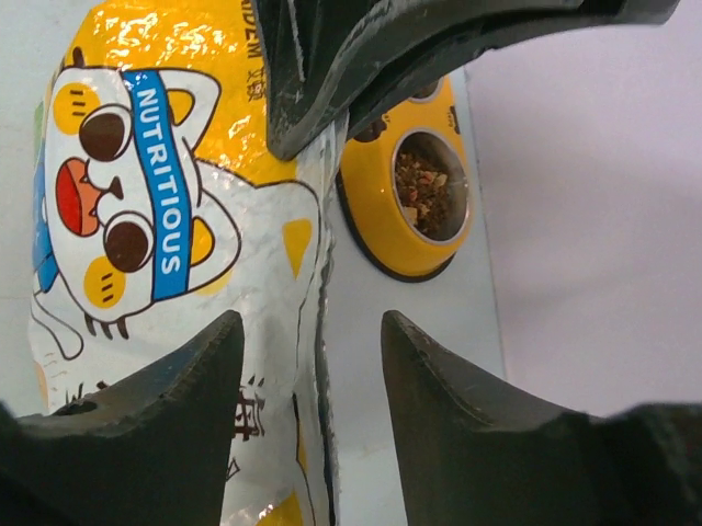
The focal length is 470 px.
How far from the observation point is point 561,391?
0.637 metres

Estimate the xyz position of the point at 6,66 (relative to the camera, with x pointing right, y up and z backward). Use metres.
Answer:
(-0.251, 0.143, -0.320)

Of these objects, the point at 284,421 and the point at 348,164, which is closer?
the point at 284,421

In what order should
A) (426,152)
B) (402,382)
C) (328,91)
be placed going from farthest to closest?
(426,152) → (328,91) → (402,382)

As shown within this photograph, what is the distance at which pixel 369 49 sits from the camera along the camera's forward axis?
0.109 metres

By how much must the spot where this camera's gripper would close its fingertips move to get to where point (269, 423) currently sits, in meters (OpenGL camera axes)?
(-0.015, -0.038, -0.014)

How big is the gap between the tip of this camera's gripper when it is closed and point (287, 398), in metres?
0.033

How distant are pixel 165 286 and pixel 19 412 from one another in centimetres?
20.4

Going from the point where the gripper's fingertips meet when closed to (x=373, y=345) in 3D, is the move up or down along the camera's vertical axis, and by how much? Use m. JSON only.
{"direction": "down", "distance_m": 0.072}

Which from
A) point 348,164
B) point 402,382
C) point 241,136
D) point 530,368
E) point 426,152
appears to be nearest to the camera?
point 402,382

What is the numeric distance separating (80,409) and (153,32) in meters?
0.176

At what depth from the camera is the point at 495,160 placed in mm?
710

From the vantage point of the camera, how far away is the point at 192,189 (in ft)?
0.617

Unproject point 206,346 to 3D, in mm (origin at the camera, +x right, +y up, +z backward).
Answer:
(-33, -19, -107)

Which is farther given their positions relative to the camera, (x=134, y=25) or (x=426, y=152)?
(x=426, y=152)

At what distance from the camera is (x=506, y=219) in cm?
69.6

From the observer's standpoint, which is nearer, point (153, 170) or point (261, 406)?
point (261, 406)

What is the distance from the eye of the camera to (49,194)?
200mm

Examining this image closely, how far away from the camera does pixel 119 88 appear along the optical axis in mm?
194

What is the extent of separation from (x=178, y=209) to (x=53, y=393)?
10.8cm

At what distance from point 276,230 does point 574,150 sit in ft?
1.861

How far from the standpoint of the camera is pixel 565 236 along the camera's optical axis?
63.7 cm

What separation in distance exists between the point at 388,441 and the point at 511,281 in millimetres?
306

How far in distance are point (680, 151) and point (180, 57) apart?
55.9cm

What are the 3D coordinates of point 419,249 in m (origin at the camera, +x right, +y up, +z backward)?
(0.075, 0.015, -0.533)

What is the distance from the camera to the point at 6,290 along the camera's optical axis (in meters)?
0.301

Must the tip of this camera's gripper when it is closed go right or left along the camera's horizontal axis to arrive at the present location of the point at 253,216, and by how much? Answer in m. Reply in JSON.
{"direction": "left", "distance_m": 0.024}
